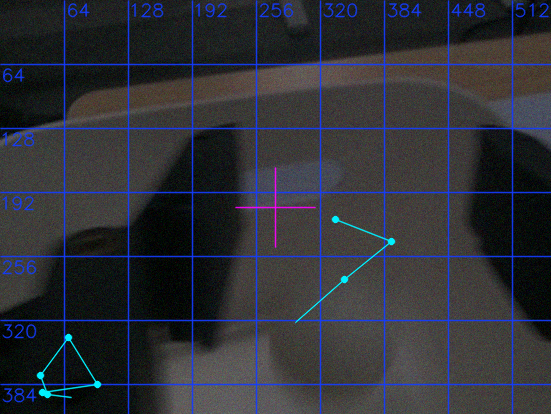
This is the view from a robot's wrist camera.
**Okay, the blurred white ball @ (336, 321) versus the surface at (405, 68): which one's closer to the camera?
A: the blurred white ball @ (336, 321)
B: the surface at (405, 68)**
A: the blurred white ball @ (336, 321)

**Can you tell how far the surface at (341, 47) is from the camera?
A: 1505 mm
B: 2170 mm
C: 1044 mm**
A: 1505 mm

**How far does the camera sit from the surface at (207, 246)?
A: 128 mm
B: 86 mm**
B: 86 mm

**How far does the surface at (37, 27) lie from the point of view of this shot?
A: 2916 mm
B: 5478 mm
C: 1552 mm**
C: 1552 mm

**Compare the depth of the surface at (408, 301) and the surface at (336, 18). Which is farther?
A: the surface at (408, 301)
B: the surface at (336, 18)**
B: the surface at (336, 18)

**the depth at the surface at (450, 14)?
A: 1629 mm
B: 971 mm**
A: 1629 mm

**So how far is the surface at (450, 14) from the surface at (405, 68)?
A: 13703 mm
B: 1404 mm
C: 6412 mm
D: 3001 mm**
B: 1404 mm

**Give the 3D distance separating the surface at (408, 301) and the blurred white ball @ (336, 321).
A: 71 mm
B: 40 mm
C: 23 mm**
B: 40 mm

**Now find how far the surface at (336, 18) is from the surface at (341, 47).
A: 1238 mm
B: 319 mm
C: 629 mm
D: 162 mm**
D: 162 mm

